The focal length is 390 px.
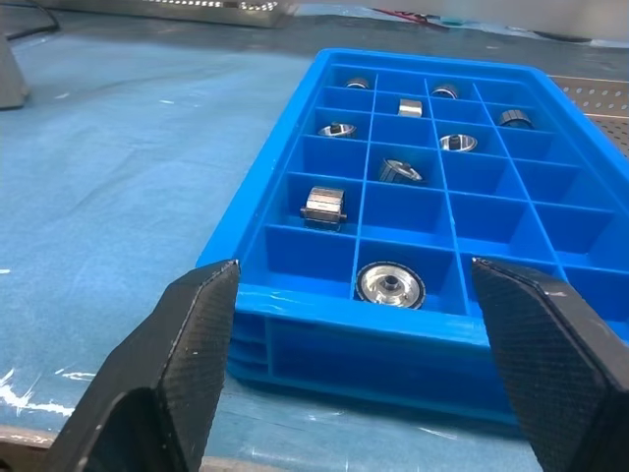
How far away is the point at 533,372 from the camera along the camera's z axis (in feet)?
0.247

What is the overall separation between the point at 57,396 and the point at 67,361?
0.060 ft

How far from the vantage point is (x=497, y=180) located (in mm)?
286

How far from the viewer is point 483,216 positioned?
24.6 cm

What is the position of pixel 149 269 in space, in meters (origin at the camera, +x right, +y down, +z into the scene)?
(-0.100, 0.020, 0.230)

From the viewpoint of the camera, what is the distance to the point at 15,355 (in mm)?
183

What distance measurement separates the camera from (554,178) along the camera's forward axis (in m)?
0.279

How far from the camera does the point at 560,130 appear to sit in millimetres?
313

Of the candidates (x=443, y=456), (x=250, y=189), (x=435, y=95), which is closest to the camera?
(x=443, y=456)

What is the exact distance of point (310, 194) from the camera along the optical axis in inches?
9.25

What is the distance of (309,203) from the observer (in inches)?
9.08

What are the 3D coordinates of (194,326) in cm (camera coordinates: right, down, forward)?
(-2.3, 1.7, 7.1)

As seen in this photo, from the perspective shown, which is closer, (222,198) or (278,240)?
(278,240)

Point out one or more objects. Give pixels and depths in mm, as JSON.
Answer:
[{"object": "blue tray", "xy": [294, 306], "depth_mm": 138}]

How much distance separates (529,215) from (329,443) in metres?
0.176

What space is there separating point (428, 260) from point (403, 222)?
0.059 meters

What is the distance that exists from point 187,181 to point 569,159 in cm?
29.6

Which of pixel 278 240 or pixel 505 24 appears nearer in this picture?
pixel 278 240
